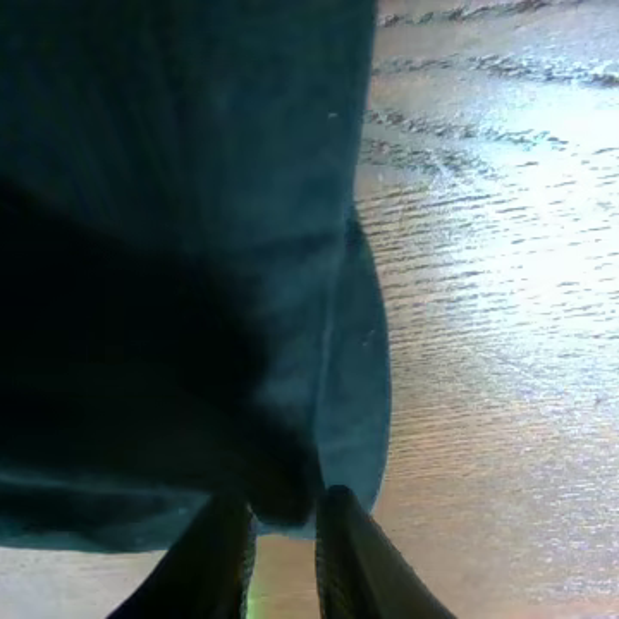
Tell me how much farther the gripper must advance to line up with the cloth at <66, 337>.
About 2.8 centimeters
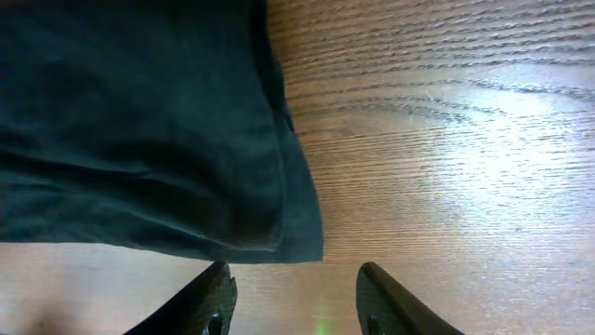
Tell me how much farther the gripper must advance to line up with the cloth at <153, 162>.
About 6.8 centimeters
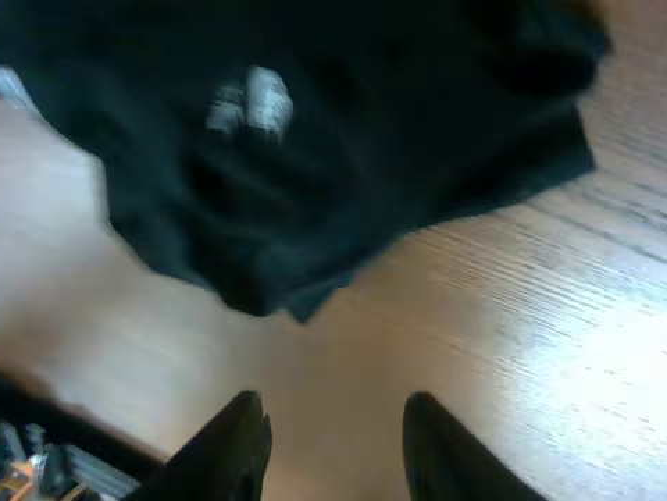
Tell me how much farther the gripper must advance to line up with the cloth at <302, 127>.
About 8.3 centimeters
